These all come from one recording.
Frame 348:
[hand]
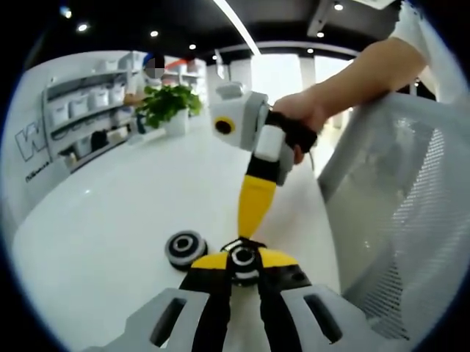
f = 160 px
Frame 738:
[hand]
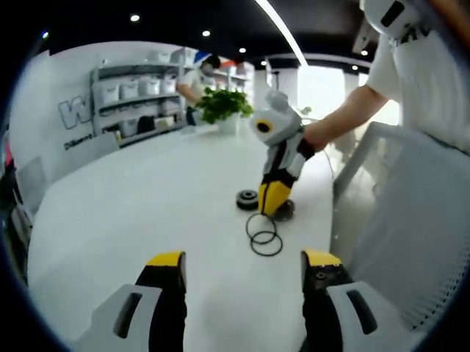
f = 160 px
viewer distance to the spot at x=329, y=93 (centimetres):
381.9
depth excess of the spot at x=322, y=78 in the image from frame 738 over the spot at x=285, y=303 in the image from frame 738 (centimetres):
360.7
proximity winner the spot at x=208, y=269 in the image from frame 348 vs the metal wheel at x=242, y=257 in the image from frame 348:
spot at x=208, y=269 in the image from frame 348
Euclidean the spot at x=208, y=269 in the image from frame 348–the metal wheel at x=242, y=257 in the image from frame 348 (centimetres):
5.1
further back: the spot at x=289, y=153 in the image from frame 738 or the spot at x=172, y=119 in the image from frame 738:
spot at x=172, y=119 in the image from frame 738
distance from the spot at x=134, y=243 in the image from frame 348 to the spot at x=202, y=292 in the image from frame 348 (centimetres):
15.7
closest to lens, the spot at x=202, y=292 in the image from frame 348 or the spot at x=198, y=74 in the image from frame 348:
spot at x=202, y=292 in the image from frame 348
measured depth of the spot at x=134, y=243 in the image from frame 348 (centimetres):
15.6
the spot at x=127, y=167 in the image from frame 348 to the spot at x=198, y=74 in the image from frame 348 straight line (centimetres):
446.7
